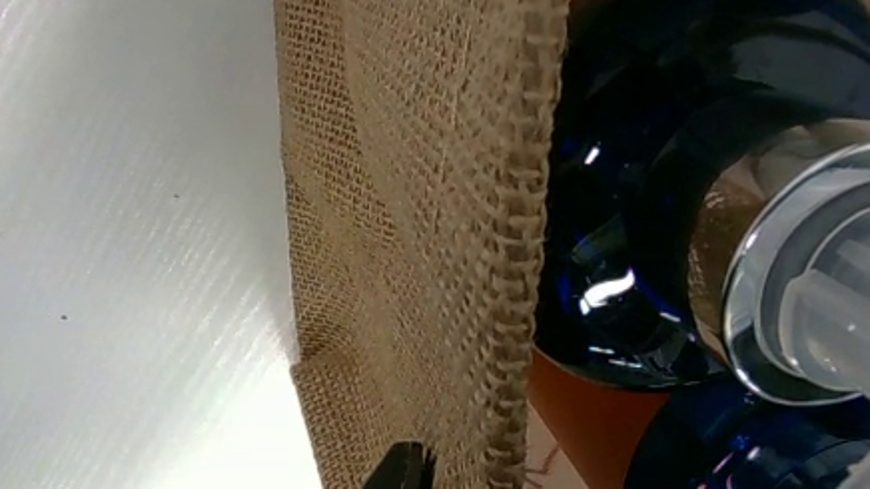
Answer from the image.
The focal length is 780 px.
Prompt: How much lateral travel brings the tool tip in line with the dark blue bottle at (703, 56) (millimetres)? Roughly is fine.
Response: 31 millimeters to the right

Prompt: Say the depth of the dark blue bottle at (703, 56). Answer in millimetres. Roughly is fine.
Response: 91 millimeters

